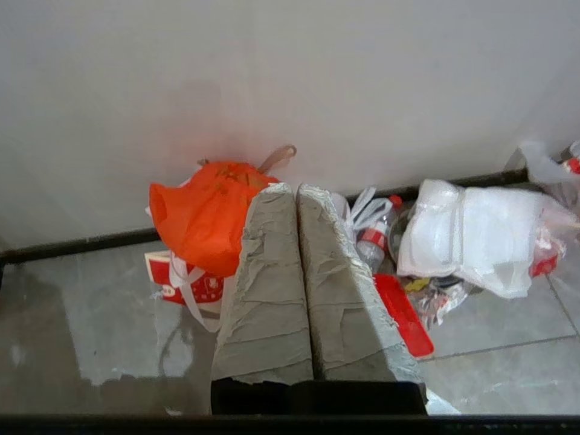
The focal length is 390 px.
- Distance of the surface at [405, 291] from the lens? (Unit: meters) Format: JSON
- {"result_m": 0.781}
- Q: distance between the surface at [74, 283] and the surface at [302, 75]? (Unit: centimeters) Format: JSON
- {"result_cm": 67.2}
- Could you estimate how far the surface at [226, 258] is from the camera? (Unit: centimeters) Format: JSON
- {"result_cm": 58.9}
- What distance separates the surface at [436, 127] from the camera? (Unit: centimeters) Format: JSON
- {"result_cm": 75.3}
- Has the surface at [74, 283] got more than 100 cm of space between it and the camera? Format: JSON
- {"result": false}
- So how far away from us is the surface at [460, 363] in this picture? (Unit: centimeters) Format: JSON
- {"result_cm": 77.6}
